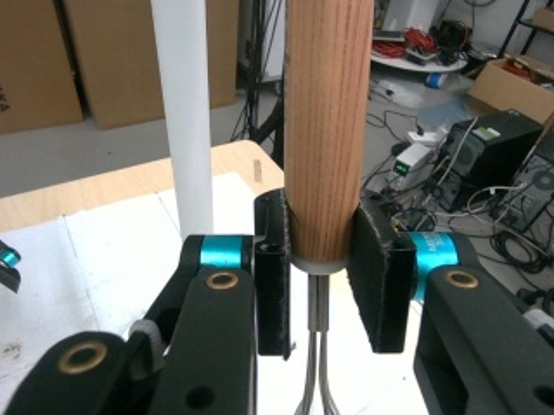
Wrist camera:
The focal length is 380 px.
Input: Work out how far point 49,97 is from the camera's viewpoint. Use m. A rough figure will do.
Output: 1.6
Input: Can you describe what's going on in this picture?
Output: A black gripper with shiny blue parts is holding a wooden-handled utensil with metal wires, which looks like a whisk, above a white-topped table. Behind it is a cluttered workspace with cardboard, tangled cables and black electronic equipment on the floor.
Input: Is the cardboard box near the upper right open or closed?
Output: It is open, with some things visible inside.
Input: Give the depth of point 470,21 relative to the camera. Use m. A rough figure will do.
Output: 2.8
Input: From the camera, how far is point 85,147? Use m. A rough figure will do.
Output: 1.6
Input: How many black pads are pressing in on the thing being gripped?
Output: Two pads
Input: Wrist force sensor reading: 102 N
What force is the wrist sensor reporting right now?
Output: The wrist force sensor is reporting 102 N.
